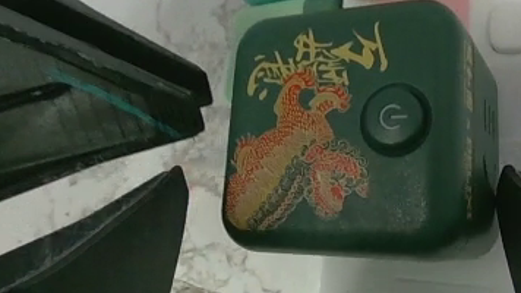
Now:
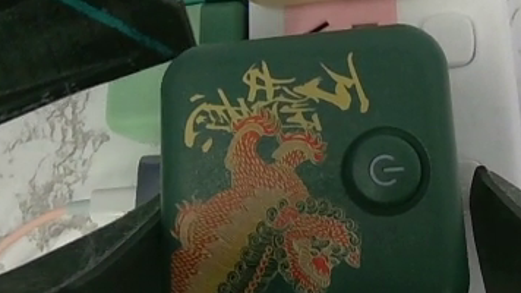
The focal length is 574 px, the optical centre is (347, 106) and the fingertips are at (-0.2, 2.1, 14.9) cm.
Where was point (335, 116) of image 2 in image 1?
[360, 73]
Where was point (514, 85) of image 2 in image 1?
out of view
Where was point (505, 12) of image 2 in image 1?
out of view
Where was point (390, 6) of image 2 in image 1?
out of view
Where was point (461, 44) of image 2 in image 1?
out of view
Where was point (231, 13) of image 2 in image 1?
[329, 4]
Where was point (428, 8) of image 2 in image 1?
out of view
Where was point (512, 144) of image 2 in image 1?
out of view
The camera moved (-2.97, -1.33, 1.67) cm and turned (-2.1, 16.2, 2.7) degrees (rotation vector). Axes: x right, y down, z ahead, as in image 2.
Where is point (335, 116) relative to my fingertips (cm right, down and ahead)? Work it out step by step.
Match in image 1: (360, 73)
Lens distortion: small
Without the rotation = (360, 73) rotated by (2.1, -16.2, -2.7) degrees = (192, 54)
Disparity in x = 192 − 335 = -143 px
Pixels from centre = 192 − 347 = -155 px
Depth = (focal length × move right − pixels from centre × move ahead) ÷ disparity = (574 × (-2.97) − (-155) × 1.67) ÷ (-143) = (-1704.78 − (-258.85)) ÷ (-143) = -1445.93 ÷ (-143) = 10.1 cm
Right of the camera = (x − centre x) × depth ÷ focal length = (335 − 347) × 10.1 ÷ 574 = -0.2 cm
Down from the camera = (y − centre y) × depth ÷ focal length = (116 − 106) × 10.1 ÷ 574 = 0.2 cm
Offset = (right, down, depth) − fingertips = (-0.2, 0.2, 10.1) − (-0.2, 2.1, 14.9) = (0.0, -1.9, -4.8) cm
Between the fingers? no
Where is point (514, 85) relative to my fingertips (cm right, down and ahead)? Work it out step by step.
Match in image 1: out of view, so can't triangulate
Depth ≈ 16.3 cm
Right of the camera = (x − centre x) × depth ÷ focal length = (514 − 347) × 16.3 ÷ 574 = 4.7 cm
Down from the camera = (y − centre y) × depth ÷ focal length = (85 − 106) × 16.3 ÷ 574 = -0.6 cm
Offset = (right, down, depth) − fingertips = (4.7, -0.6, 16.3) − (-0.2, 2.1, 14.9) = (4.9, -2.7, 1.4) cm
Between the fingers? no
